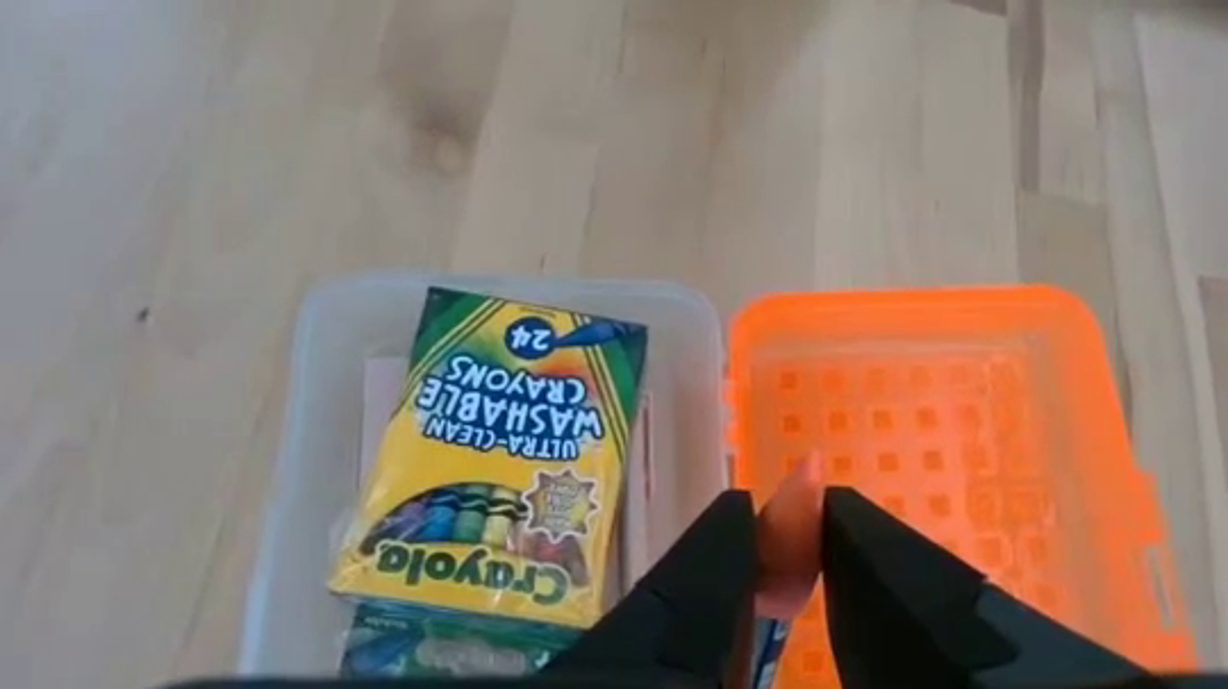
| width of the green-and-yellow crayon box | 7.0 cm |
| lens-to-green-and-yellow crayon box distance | 20.4 cm |
